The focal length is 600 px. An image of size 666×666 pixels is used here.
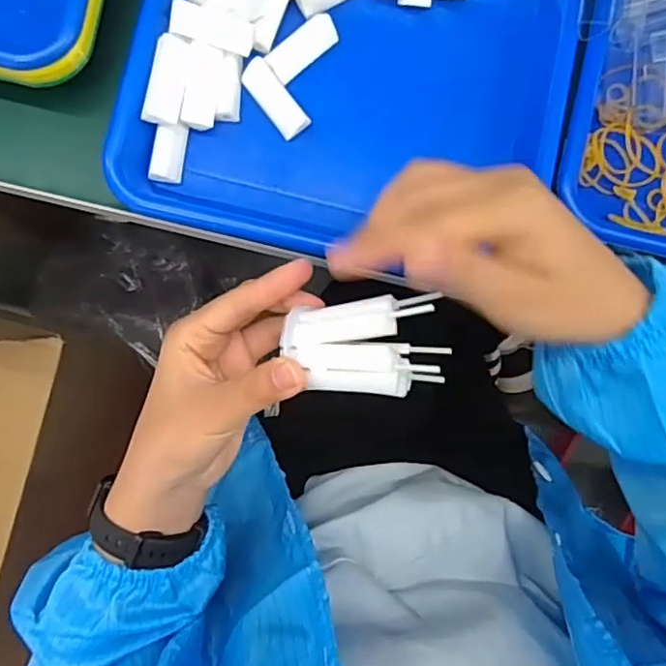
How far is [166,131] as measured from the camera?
0.334 metres

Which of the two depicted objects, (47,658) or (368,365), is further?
(47,658)

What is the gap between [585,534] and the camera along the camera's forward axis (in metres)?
0.490

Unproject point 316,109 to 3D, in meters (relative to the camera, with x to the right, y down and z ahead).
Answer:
(-0.011, -0.136, 0.357)

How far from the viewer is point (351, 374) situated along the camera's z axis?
0.278 meters

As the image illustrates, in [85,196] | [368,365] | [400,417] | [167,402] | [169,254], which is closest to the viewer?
[368,365]

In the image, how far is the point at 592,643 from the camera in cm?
29.4

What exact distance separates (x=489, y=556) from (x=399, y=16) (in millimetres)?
360

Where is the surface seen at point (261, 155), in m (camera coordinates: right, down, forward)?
(-0.043, -0.108, 0.357)

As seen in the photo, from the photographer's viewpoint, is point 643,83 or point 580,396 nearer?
point 580,396

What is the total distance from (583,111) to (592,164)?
33mm

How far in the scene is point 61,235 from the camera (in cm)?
93.4

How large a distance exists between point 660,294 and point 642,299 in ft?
0.041

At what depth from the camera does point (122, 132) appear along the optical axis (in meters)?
0.322

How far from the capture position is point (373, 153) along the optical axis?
14.42 inches

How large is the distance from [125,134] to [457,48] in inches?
8.29

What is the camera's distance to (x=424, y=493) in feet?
1.426

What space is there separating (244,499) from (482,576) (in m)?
0.178

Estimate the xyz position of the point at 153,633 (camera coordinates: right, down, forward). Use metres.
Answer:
(-0.096, 0.158, 0.329)

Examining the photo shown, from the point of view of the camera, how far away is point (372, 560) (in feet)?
1.345

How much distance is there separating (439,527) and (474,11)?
0.341 m

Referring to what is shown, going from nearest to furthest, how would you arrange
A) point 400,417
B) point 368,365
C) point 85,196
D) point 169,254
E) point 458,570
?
point 368,365
point 85,196
point 458,570
point 400,417
point 169,254

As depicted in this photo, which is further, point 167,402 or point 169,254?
point 169,254
